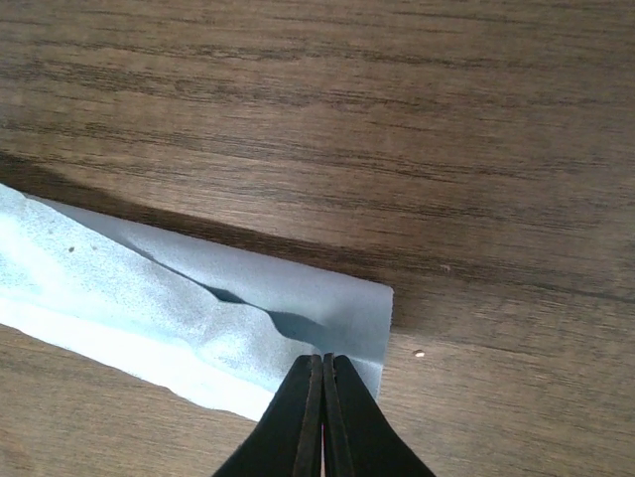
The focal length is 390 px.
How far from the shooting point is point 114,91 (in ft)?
0.32

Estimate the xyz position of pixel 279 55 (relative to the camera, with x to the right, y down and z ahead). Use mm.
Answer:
(-8, -42, 89)

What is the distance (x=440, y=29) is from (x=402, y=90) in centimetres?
1.4

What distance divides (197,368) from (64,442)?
93mm

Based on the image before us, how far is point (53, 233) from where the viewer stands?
9.9 cm

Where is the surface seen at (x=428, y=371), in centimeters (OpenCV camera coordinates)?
(3.3, 3.8, 11.2)

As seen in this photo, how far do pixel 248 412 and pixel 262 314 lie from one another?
3.6 centimetres

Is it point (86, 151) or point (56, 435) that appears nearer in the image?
point (86, 151)

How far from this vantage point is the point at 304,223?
0.336 feet

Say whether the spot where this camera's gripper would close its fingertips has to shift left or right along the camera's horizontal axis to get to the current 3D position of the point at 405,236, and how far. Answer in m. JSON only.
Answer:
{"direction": "right", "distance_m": 0.021}

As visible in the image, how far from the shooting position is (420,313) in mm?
106

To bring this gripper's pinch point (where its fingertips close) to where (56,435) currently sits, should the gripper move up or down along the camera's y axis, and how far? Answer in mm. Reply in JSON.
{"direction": "down", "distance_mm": 42}

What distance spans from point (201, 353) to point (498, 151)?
0.09 meters

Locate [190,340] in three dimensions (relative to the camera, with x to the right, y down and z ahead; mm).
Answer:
(-32, 26, 100)

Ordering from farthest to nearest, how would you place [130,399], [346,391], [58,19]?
[130,399] > [58,19] > [346,391]

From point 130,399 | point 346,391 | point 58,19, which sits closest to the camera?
point 346,391

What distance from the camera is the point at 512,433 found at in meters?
0.12

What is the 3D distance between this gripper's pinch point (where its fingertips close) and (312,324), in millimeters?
13

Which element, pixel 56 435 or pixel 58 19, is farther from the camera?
pixel 56 435

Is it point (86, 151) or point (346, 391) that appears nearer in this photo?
point (346, 391)

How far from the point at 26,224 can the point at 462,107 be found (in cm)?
11.2

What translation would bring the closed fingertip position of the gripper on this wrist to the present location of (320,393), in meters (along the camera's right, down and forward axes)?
(-0.001, -0.004, -0.020)

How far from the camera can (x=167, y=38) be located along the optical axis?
9.2 cm

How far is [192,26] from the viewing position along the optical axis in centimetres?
9.0

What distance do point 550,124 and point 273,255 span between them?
2.91 inches

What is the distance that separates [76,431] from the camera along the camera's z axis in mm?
147

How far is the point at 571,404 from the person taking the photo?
0.354 feet
